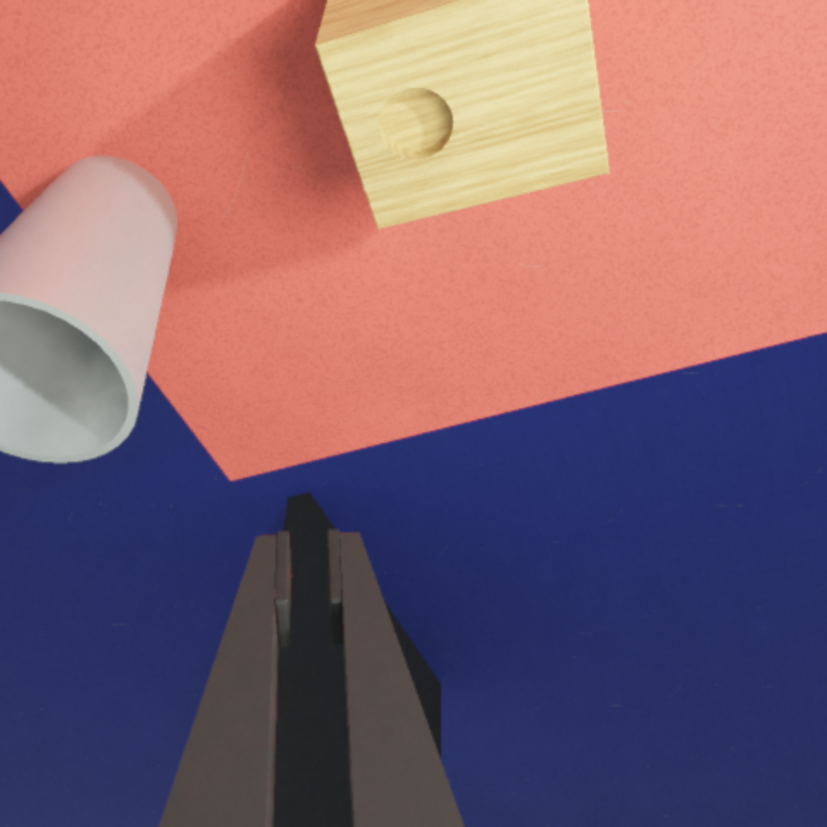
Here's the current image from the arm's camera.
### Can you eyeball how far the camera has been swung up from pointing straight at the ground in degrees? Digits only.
43

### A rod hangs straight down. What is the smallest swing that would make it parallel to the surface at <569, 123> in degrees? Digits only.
90

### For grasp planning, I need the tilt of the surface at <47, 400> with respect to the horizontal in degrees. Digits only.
84

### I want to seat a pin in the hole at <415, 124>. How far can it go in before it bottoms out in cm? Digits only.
0.6

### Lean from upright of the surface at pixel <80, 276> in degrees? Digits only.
6

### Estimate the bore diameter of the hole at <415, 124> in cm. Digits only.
2.1

